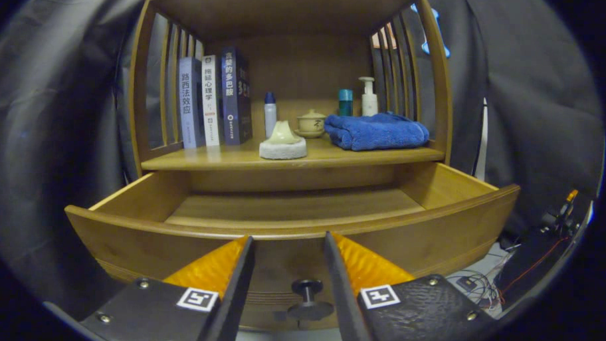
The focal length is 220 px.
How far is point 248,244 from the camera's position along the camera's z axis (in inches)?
5.16

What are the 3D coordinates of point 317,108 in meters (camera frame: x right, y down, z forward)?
(0.048, -0.216, 0.643)

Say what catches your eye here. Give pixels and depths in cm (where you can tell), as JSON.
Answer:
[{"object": "countertop", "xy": [233, 159], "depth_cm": 34.0}, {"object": "folded blue towel", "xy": [378, 131], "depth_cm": 35.9}, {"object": "dark round knob", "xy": [307, 298]}, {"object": "small bottle", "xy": [270, 113], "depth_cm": 54.3}, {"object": "pump bottle", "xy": [369, 96], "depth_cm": 55.5}, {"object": "wooden drawer", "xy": [446, 232], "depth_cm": 16.6}]

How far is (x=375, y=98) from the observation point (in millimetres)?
555

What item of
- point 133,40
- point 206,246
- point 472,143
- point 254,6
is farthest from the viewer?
point 472,143

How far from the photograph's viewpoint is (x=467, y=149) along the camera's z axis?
0.817 meters

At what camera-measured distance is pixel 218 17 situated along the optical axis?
15.11 inches

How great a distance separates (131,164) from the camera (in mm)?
604

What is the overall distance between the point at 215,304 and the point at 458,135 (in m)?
1.043

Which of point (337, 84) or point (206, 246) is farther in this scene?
point (337, 84)

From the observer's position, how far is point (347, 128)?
1.242 feet

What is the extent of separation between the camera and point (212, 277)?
88mm

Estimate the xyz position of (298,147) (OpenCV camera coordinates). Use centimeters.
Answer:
(-0.8, -4.1, 33.6)

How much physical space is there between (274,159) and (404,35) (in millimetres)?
440

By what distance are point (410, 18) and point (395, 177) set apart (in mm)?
764

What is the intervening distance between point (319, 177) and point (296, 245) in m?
0.345

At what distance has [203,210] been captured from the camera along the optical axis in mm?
399
